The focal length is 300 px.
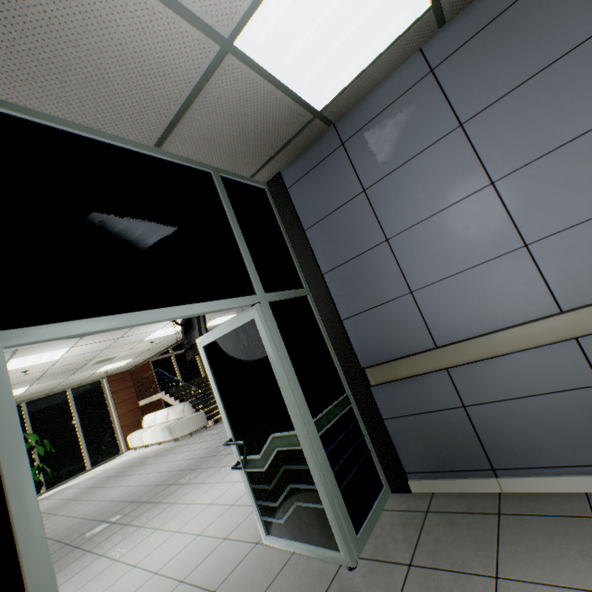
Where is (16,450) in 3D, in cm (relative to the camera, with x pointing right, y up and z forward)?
(-103, -57, 109)

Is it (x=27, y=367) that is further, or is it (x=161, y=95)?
(x=27, y=367)

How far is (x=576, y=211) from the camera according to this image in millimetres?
1838

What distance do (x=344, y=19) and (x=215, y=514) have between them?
4933 mm

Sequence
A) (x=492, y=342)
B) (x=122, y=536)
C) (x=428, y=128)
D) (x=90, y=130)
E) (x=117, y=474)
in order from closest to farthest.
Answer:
(x=90, y=130) < (x=492, y=342) < (x=428, y=128) < (x=122, y=536) < (x=117, y=474)

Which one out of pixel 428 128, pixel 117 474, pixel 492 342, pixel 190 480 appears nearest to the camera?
pixel 492 342

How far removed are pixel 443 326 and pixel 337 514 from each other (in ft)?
5.22

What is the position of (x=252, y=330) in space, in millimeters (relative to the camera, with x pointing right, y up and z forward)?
(-360, -285, 2428)

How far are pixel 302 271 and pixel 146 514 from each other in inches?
179

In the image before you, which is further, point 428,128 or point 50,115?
point 428,128

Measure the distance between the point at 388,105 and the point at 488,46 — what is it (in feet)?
2.29

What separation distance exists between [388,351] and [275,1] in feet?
8.19

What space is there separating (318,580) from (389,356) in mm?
1691

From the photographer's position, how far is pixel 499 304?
2117 mm

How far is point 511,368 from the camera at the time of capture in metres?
2.12

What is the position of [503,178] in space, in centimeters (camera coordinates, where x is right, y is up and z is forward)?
(143, 80, 203)

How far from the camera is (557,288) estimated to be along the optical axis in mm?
1927

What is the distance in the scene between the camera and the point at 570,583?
1.46 metres

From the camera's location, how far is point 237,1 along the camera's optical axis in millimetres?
1509

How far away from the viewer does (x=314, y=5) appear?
1.67m

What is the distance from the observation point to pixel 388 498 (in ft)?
8.68

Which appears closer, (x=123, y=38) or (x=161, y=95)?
(x=123, y=38)

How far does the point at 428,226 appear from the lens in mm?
2332
